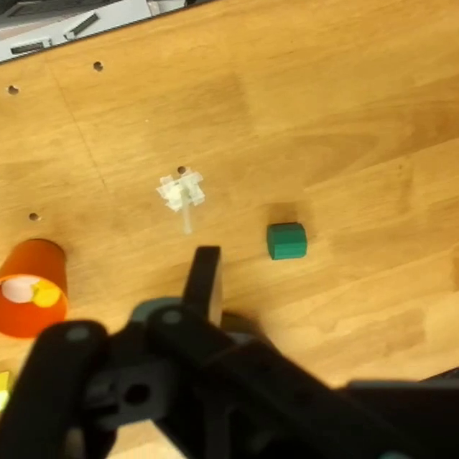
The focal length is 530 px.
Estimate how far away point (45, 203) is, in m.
0.543
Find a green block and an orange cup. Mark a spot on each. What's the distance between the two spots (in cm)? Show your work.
Green block: at (286, 237), depth ≈ 57.1 cm
Orange cup: at (34, 263), depth ≈ 50.7 cm
Difference across the image ≈ 24.6 cm
Depth difference = 57.1 - 50.7 = 6.4 cm
Distance = √(difference across the image² + depth difference²) = √(24.6² + 6.4²) = 25.4 cm
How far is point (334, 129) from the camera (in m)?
0.569
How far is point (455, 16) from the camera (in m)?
0.539
